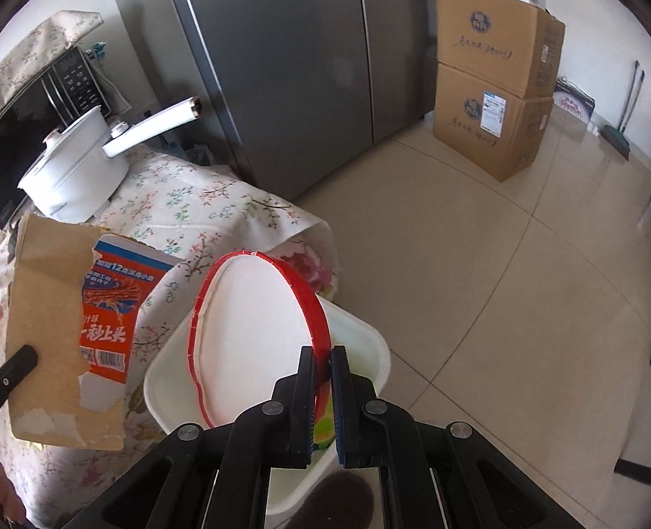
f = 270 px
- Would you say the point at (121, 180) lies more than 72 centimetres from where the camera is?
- no
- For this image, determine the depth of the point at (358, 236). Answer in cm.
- approximately 66.3 centimetres
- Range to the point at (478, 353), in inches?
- approximately 18.4 inches
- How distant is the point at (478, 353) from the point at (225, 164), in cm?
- approximately 73.4 centimetres
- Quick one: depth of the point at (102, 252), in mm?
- approximately 139 millimetres
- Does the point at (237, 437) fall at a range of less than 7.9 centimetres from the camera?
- yes
